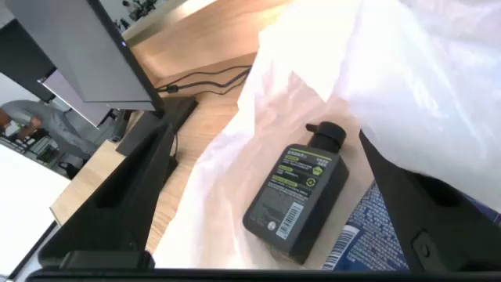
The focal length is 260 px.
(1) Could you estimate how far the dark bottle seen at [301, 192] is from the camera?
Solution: 24.1 cm
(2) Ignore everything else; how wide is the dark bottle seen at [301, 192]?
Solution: 7.0 cm
